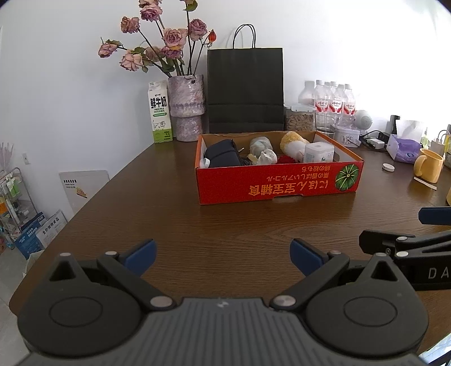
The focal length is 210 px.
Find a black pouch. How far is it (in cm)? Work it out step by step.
Position in the image: (223, 154)
Edges: (210, 162), (237, 150)
Size in pixels = sqrt((237 - 210)^2 + (162 - 150)^2) = 30 px
Physical size ≈ 6.2 cm
Depth = focal length * physical size / size in pixels = 210 * 6.2 / 30 = 43.4 cm
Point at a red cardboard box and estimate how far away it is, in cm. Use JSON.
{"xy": [227, 184], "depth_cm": 35.3}
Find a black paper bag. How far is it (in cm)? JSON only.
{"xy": [245, 78], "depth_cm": 62.2}
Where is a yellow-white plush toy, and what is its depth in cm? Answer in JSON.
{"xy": [293, 144], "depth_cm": 46.3}
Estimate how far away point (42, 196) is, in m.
1.130
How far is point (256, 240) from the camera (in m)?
0.290
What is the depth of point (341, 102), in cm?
66.5
